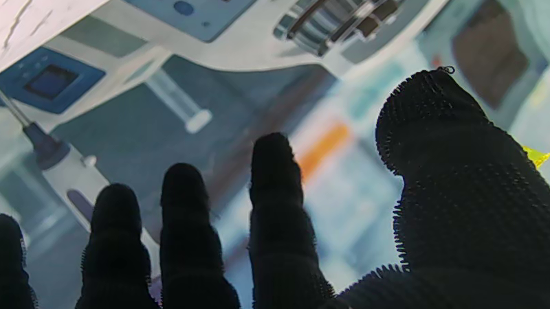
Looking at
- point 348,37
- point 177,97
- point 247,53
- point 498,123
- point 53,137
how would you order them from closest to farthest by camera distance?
1. point 53,137
2. point 177,97
3. point 247,53
4. point 348,37
5. point 498,123

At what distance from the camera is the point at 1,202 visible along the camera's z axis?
39.3 centimetres

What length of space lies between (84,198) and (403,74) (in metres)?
0.518

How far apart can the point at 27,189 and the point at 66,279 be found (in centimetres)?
11.5

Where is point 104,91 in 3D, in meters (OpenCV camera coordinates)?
(-0.221, -0.082, 0.459)

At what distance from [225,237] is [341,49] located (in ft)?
1.125

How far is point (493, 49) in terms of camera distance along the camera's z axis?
0.744 meters

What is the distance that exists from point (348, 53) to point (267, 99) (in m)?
0.163

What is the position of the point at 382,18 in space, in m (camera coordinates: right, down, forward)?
(0.174, -0.227, 0.652)

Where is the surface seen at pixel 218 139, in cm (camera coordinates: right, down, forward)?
(-7.7, -2.1, 49.8)

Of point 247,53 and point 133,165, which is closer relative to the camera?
point 133,165

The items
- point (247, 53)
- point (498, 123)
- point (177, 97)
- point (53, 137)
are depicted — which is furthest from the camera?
point (498, 123)

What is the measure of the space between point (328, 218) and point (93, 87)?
360 mm

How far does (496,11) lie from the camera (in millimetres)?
762

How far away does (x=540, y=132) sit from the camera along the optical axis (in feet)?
2.491

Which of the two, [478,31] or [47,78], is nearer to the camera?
[47,78]

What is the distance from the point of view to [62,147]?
16.85 inches

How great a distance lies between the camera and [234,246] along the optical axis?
47.3 centimetres

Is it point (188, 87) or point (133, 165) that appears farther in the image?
point (188, 87)

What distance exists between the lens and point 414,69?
65.6cm

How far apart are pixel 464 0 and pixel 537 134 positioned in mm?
276

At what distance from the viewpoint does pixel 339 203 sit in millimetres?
547

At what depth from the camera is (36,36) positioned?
0.832ft
